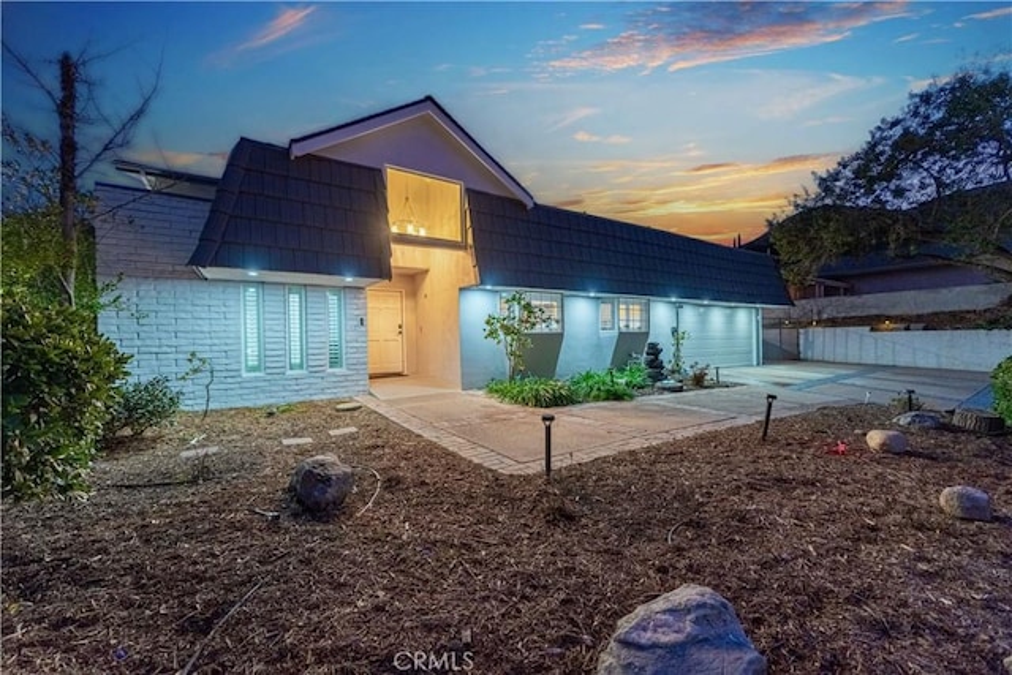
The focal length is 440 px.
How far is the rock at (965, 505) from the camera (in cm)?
313.5
